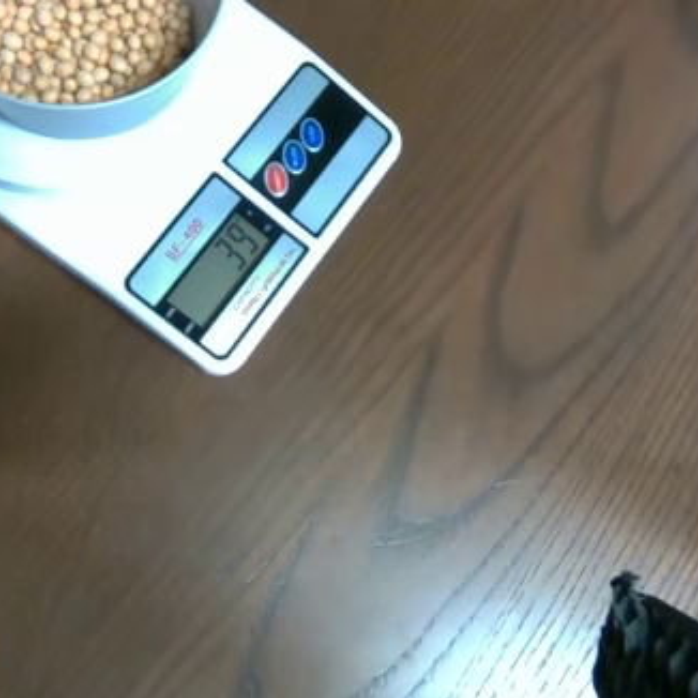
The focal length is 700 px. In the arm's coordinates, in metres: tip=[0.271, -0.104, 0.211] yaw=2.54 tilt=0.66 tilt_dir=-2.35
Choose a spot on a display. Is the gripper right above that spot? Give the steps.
Display: at (234, 249)
Where the gripper would land: (219, 553)
Error right in the picture: about 0.002 m
Error up in the picture: about 0.135 m
Picture right, in the arm's axes = (cos(yaw), sin(yaw)) = (cos(2.54), sin(2.54)) = (-0.824, 0.566)
Picture up, in the arm's axes = (-sin(yaw), cos(yaw)) = (-0.566, -0.824)
Move = error right * picture right + error up * picture up = 0.002 * (-0.824, 0.566) + 0.135 * (-0.566, -0.824) = (-0.078, -0.110) m
Target = tip + move = (0.271, -0.104) + (-0.078, -0.110) = (0.193, -0.214) m
Length of the move = sqrt((-0.078)^2 + (-0.110)^2) = 0.135 m
Lined up (within 0.02 m)? 0.135 >= 0.02, so no
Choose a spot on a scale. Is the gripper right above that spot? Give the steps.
Scale: at (191, 210)
Where the gripper would land: (219, 553)
Error right in the picture: about -0.018 m
Error up in the picture: about 0.149 m
Picture right, in the arm's axes = (cos(yaw), sin(yaw)) = (cos(2.54), sin(2.54)) = (-0.824, 0.566)
Picture up, in the arm's axes = (-sin(yaw), cos(yaw)) = (-0.566, -0.824)
Move = error right * picture right + error up * picture up = -0.018 * (-0.824, 0.566) + 0.149 * (-0.566, -0.824) = (-0.070, -0.133) m
Target = tip + move = (0.271, -0.104) + (-0.070, -0.133) = (0.201, -0.237) m
Length of the move = sqrt((-0.070)^2 + (-0.133)^2) = 0.150 m
Lined up (within 0.02 m)? 0.150 >= 0.02, so no
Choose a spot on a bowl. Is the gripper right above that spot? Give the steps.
Bowl: at (101, 118)
Where the gripper would land: (219, 553)
Error right in the picture: about -0.052 m
Error up in the picture: about 0.164 m
Picture right, in the arm's axes = (cos(yaw), sin(yaw)) = (cos(2.54), sin(2.54)) = (-0.824, 0.566)
Picture up, in the arm's axes = (-sin(yaw), cos(yaw)) = (-0.566, -0.824)
Move = error right * picture right + error up * picture up = -0.052 * (-0.824, 0.566) + 0.164 * (-0.566, -0.824) = (-0.050, -0.165) m
Target = tip + move = (0.271, -0.104) + (-0.050, -0.165) = (0.221, -0.269) m
Length of the move = sqrt((-0.050)^2 + (-0.165)^2) = 0.172 m
Lined up (within 0.02 m)? 0.172 >= 0.02, so no
